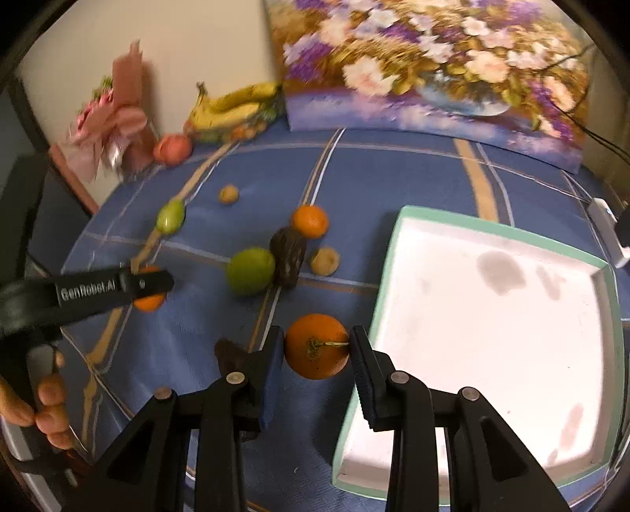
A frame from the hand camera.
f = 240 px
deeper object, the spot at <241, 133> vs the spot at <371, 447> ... spot at <241, 133>
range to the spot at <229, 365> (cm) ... 16.7
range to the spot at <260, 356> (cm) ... 9.2
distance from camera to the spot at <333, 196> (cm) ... 27.2
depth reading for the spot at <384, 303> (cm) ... 18.8
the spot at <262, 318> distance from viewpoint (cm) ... 21.1
